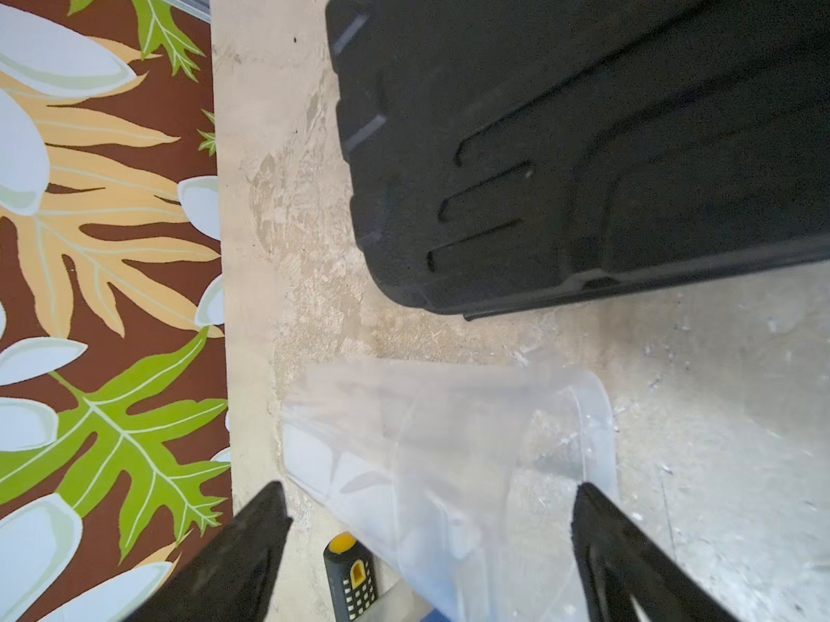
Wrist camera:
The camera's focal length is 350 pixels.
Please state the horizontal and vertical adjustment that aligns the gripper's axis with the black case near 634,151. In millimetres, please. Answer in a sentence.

To center the black case near 634,151 on the tool axis, the gripper moves 41 millimeters to the right and 83 millimeters up.

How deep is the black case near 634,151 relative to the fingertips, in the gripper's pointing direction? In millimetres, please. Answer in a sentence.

For the fingertips to be even with the black case near 634,151, the arm must advance 14 millimeters.

